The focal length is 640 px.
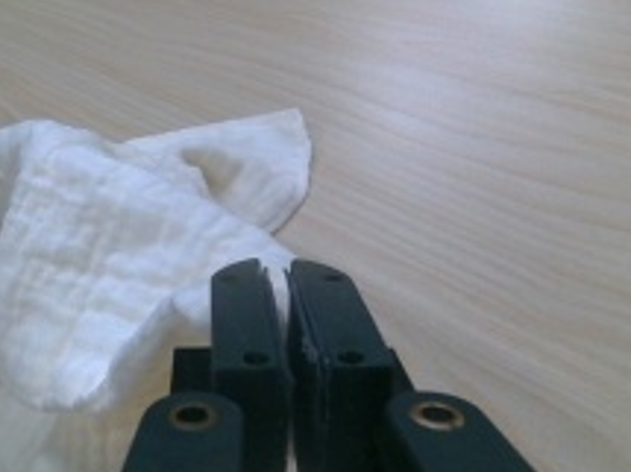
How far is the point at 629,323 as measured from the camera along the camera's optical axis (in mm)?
211

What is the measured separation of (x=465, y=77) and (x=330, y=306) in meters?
0.250

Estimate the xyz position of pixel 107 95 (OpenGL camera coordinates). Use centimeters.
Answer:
(-12.0, 8.1, -35.9)

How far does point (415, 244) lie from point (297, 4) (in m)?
0.221

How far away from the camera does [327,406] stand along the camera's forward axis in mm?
79

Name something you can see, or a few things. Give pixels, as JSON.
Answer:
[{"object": "cloth", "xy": [98, 277]}]

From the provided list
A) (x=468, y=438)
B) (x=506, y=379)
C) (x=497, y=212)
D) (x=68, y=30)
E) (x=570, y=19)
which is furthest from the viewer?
(x=68, y=30)

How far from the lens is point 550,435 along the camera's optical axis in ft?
0.612

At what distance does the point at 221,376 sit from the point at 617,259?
189 millimetres

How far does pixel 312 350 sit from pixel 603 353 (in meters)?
0.148

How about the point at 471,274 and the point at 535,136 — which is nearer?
the point at 471,274

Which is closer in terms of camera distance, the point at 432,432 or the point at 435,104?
the point at 432,432

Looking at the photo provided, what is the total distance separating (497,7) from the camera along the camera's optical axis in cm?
36.5

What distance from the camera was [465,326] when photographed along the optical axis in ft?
0.710

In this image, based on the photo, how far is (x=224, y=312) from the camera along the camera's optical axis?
92 mm

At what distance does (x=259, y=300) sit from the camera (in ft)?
0.315

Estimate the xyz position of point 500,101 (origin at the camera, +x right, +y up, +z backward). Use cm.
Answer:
(8.1, 6.0, -30.4)

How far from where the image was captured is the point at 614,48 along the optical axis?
1.057 feet
